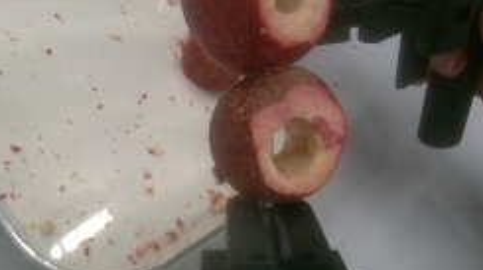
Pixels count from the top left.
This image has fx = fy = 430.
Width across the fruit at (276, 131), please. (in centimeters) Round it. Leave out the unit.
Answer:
3
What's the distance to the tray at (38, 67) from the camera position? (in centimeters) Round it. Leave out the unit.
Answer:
16
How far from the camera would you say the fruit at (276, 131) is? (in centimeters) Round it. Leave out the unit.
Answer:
10
